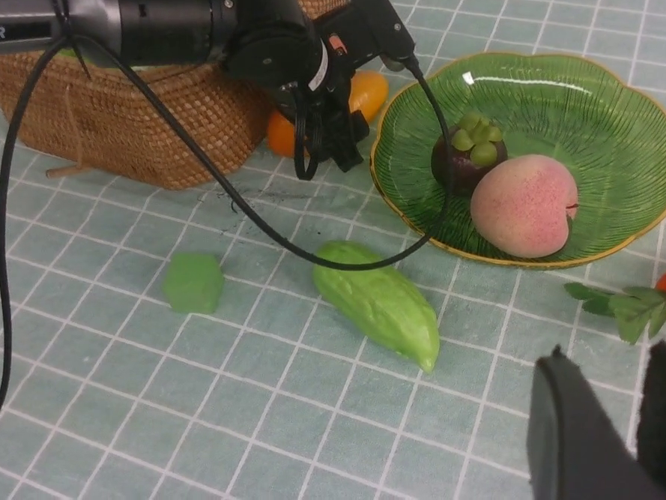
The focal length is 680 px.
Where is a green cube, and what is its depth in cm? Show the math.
Position in the image: (194, 279)
Endpoints: (191, 312), (194, 252)
Size in pixels = √((194 - 191)² + (312 - 252)²) = 60 px
Physical size ≈ 4.8 cm
Depth = focal length × physical size / size in pixels = 680 × 4.8 / 60 = 54.4 cm
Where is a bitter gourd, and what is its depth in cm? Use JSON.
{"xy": [374, 296], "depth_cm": 49.3}
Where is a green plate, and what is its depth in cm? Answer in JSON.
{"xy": [570, 115], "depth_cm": 62.3}
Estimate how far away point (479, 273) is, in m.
0.544
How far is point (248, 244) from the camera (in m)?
0.587
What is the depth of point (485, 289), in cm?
53.3
